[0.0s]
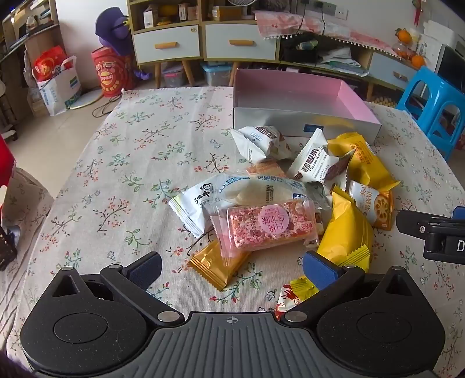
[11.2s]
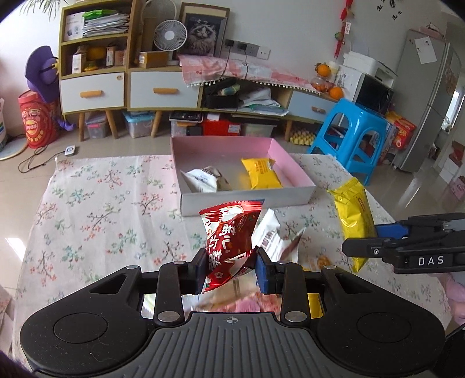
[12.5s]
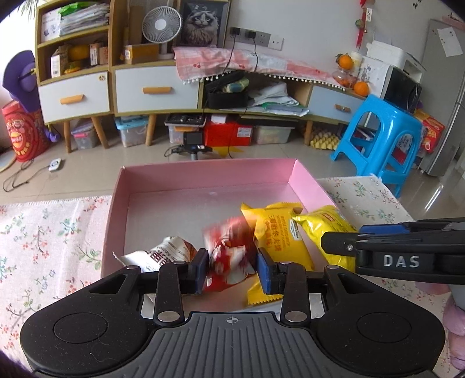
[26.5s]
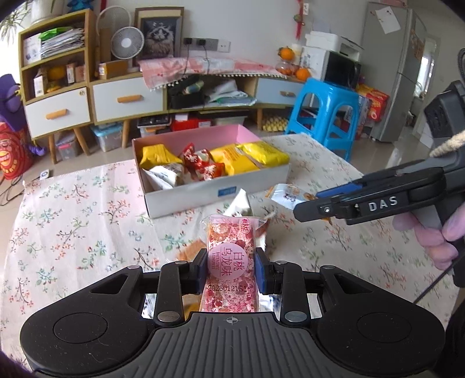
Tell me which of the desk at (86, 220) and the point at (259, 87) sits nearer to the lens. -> the desk at (86, 220)
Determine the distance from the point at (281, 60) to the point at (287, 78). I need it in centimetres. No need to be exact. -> 28 cm
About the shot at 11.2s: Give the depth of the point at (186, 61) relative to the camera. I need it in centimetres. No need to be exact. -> 93 cm
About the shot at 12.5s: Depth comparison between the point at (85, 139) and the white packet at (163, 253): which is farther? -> the point at (85, 139)
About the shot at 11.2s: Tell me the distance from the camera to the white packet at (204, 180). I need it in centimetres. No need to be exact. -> 35 cm
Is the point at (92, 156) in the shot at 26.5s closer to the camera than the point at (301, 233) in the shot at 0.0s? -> no
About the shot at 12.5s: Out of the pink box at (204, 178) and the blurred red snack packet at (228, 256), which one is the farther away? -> the pink box
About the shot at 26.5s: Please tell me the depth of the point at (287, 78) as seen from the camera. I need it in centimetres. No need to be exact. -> 121 cm
